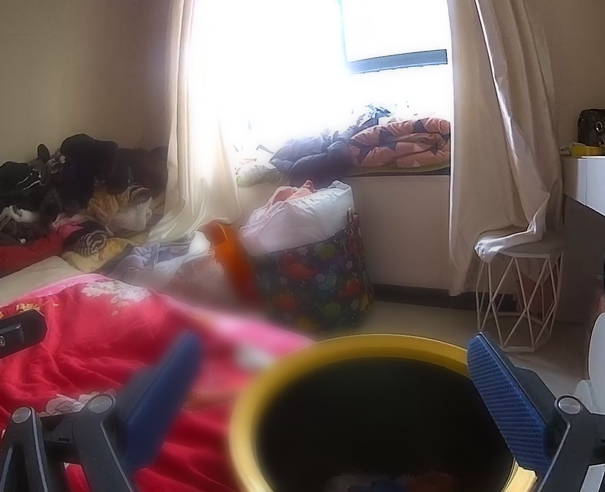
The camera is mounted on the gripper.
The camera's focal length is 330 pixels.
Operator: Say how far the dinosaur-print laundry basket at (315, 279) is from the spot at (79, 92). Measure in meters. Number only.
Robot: 2.45
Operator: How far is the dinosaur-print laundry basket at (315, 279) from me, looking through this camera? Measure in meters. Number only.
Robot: 1.29
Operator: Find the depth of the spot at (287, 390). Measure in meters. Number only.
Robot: 0.31
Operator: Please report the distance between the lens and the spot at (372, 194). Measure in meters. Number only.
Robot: 1.52
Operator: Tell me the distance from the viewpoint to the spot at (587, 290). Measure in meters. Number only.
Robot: 0.97
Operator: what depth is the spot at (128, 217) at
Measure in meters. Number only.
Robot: 1.73
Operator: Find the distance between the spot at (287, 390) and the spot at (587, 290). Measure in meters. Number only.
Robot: 1.36
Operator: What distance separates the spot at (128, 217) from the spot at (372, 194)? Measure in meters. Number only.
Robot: 1.38
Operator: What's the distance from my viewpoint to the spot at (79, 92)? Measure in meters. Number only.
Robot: 1.99
